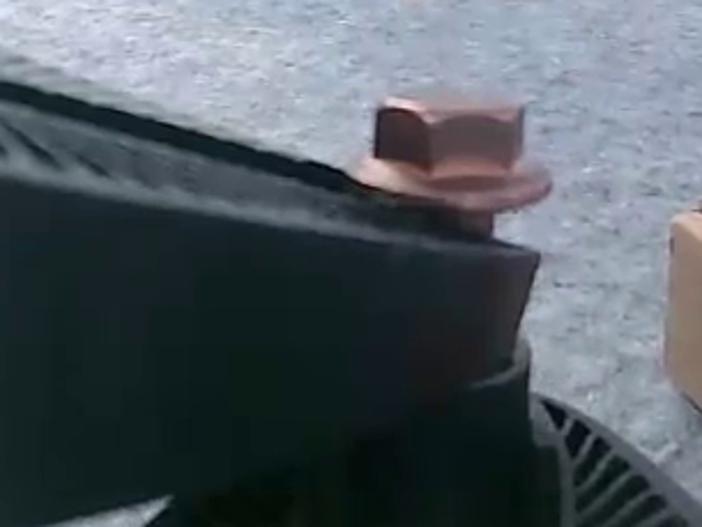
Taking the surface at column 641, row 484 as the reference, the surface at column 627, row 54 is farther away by 10 inches.
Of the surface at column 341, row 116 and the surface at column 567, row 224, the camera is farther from the surface at column 341, row 116.
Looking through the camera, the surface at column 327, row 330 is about 3 inches away.
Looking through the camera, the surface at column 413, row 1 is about 17 inches away.
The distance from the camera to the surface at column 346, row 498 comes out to 5 inches.
